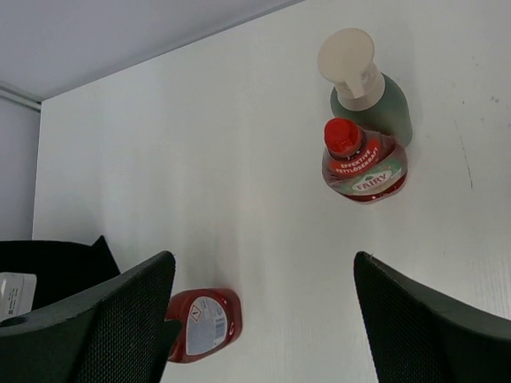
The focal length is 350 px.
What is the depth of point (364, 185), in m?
0.389
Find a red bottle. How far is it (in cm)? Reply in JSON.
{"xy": [209, 313], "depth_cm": 46.6}
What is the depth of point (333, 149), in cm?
29.3
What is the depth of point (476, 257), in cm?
40.6
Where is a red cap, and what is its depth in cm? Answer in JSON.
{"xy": [343, 137], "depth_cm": 28.1}
